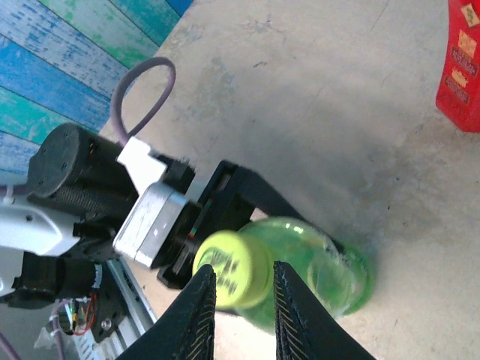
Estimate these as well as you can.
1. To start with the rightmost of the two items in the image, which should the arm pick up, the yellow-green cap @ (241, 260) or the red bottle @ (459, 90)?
the red bottle
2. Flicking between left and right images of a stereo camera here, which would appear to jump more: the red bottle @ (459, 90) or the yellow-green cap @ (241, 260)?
the yellow-green cap
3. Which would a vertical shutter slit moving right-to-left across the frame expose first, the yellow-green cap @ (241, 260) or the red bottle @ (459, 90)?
the red bottle
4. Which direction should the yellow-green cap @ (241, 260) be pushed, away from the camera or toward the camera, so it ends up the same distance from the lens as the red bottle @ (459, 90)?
away from the camera
